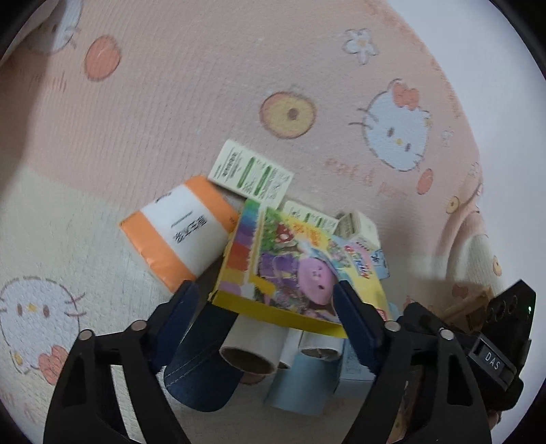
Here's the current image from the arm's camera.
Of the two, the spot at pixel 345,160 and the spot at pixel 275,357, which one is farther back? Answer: The spot at pixel 345,160
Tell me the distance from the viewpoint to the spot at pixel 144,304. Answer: About 19.1 cm
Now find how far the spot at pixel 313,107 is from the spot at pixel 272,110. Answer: About 5.8 cm
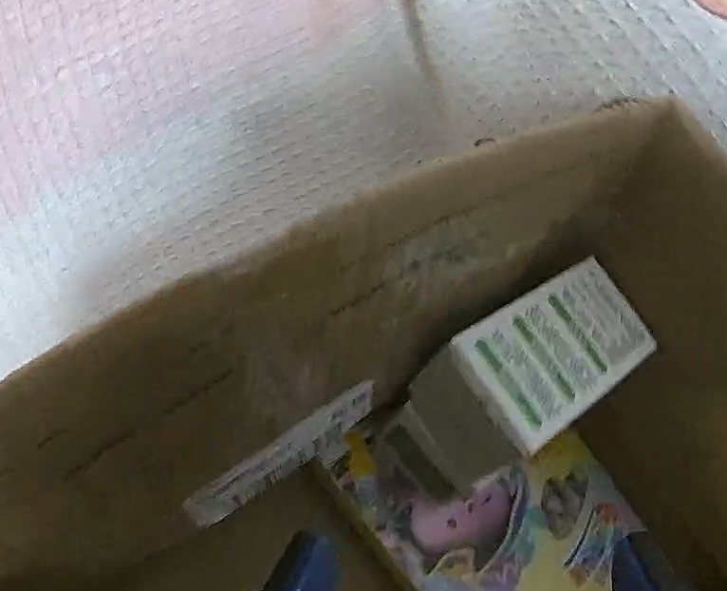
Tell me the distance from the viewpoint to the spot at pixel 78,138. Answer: About 27.8 cm
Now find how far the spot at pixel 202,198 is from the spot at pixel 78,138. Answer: About 8.0 cm
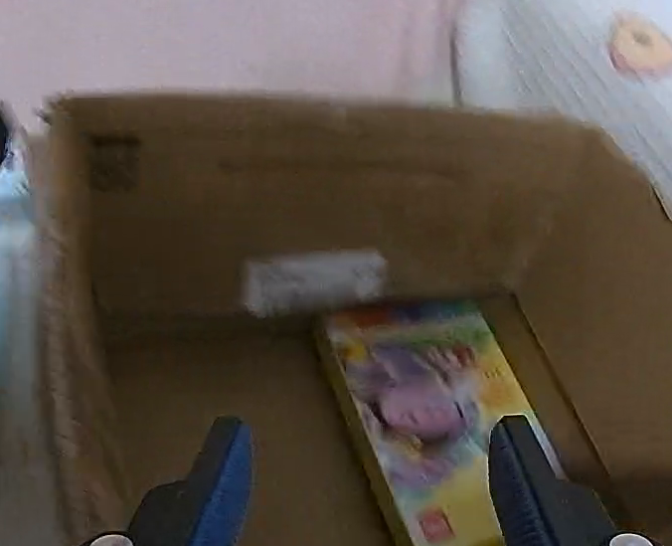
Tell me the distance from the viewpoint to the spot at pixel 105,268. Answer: About 27.2 cm
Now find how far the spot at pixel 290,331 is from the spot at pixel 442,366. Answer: About 8.6 cm
